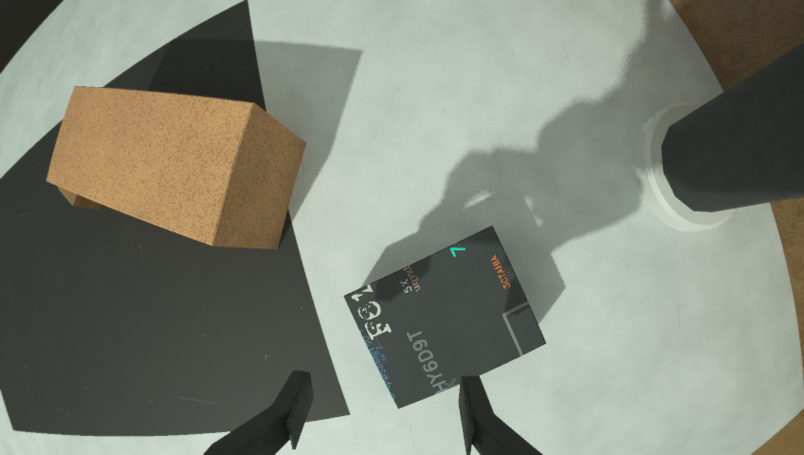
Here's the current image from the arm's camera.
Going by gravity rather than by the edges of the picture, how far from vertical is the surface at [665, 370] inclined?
90°

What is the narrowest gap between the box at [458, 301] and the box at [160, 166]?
64 millimetres

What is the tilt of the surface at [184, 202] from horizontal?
0°

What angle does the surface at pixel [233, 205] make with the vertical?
0°

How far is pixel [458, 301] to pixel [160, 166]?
183 millimetres

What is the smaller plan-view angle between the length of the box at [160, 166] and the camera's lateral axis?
15°

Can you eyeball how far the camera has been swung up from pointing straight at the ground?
8°

